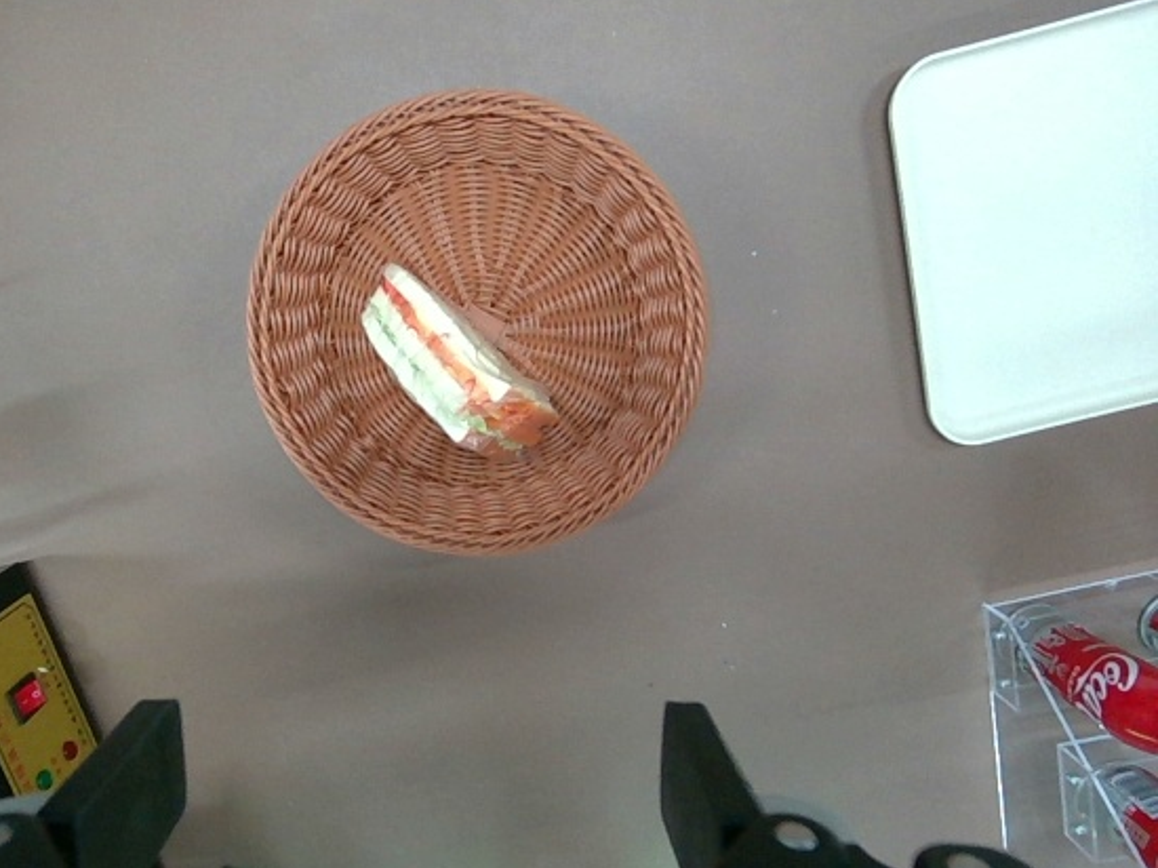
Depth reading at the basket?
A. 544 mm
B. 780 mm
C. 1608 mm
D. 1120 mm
A. 544 mm
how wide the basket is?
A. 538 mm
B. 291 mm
B. 291 mm
